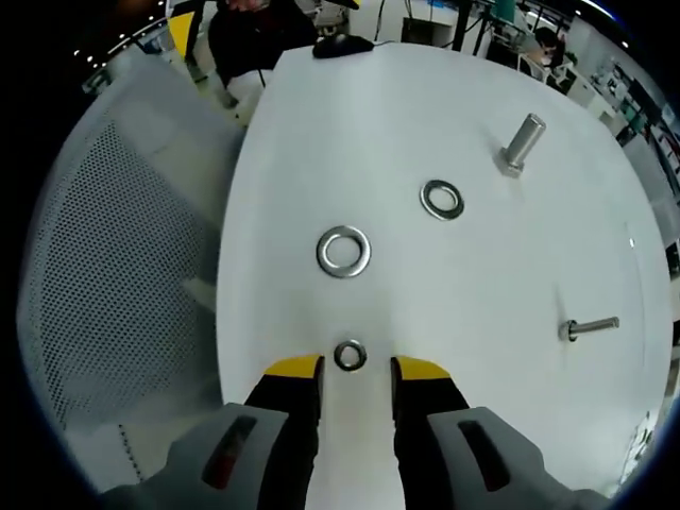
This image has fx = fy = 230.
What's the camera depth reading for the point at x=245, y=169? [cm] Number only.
17.3

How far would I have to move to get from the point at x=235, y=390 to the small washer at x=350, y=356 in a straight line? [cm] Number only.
8.0

